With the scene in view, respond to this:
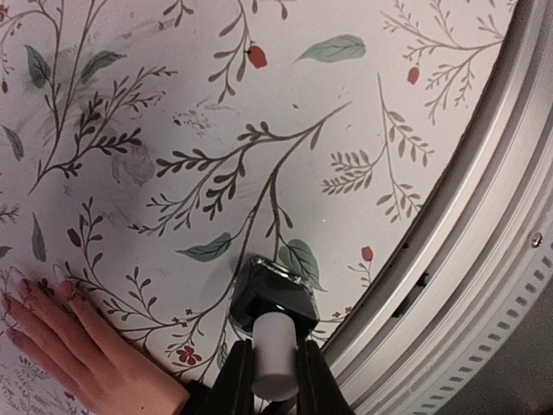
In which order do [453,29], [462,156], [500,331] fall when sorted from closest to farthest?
1. [453,29]
2. [462,156]
3. [500,331]

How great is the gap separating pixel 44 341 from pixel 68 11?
196mm

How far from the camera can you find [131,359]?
0.472 ft

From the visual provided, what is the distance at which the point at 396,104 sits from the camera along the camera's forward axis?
0.118 meters

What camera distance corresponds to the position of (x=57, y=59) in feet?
0.359

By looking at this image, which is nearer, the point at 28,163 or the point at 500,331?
the point at 28,163

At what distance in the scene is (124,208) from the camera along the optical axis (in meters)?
0.132

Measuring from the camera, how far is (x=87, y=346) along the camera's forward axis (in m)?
0.140

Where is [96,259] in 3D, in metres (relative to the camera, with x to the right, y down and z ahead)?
(-0.097, 0.031, 0.140)

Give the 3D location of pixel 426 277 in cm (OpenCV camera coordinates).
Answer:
(8.2, 4.0, 14.2)

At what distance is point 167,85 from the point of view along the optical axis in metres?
0.116

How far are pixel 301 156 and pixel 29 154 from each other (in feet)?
0.483

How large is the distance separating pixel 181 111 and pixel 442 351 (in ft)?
0.691

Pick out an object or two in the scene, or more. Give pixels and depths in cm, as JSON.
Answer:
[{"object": "nails", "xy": [67, 288], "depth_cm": 13.7}, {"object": "small dark bottle", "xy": [275, 294], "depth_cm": 10.9}, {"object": "white cap", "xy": [276, 350], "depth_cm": 8.2}]

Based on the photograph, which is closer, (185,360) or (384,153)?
(384,153)

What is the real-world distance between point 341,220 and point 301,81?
0.064 metres

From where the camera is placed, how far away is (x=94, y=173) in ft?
0.415

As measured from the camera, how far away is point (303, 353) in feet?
0.260
